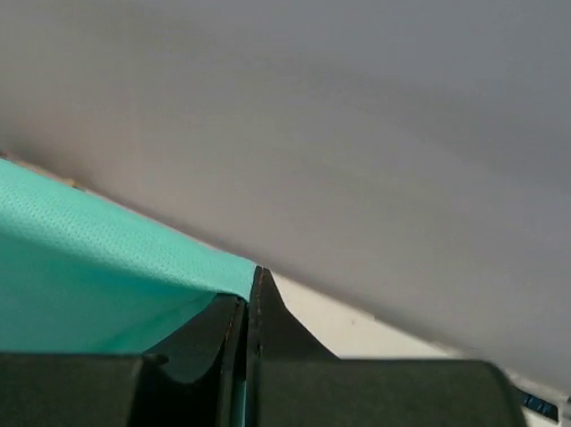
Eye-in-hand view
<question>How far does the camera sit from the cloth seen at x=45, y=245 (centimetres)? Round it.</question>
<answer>Close to 15 cm.</answer>
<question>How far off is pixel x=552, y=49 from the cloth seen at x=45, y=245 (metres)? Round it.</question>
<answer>roughly 0.47 m</answer>
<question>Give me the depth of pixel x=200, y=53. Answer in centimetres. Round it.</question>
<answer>Roughly 59 cm from the viewpoint.</answer>
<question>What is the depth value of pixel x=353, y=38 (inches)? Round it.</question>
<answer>The camera is 20 in from pixel x=353, y=38.</answer>
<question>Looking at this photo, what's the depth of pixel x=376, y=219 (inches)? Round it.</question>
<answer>Its depth is about 25 in.</answer>
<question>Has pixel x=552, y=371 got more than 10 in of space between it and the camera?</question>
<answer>yep</answer>
